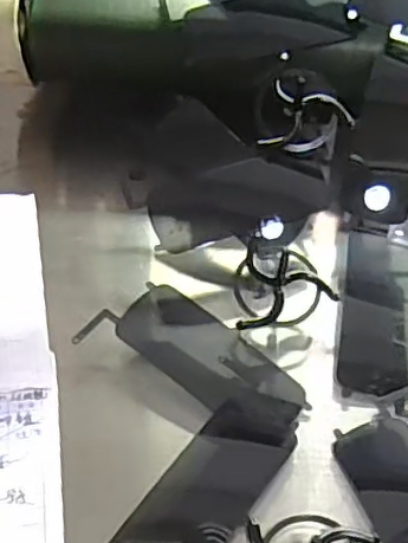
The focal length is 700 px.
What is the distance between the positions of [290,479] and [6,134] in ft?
1.491

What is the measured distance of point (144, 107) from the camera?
624 millimetres

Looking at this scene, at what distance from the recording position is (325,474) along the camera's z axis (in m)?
0.471

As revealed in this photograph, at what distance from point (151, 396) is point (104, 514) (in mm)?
91

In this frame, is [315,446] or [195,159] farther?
[195,159]

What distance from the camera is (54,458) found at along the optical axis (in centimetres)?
47.3

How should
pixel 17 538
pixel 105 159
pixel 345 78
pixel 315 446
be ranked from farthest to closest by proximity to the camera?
pixel 105 159 → pixel 345 78 → pixel 315 446 → pixel 17 538

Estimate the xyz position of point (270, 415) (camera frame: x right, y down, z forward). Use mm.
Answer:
(50, 109, 515)

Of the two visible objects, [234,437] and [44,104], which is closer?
[234,437]

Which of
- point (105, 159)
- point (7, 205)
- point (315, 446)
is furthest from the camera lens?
point (105, 159)

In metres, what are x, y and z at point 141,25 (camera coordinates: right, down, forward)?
(-0.053, -0.211, 0.621)

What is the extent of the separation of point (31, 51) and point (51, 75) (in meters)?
0.026

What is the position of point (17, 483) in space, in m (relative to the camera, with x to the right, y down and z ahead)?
(-0.124, 0.141, 0.461)

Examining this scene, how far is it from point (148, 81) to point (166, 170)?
77mm

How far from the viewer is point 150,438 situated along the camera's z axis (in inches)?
19.07

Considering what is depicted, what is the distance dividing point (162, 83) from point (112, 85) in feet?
0.160

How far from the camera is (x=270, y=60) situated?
1.969 feet

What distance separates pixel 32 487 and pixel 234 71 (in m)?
0.371

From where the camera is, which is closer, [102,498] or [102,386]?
[102,498]

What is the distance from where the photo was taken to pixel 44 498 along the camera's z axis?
454 mm

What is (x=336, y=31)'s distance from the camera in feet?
1.992

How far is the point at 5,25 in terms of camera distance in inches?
24.38

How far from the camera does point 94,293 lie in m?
0.572
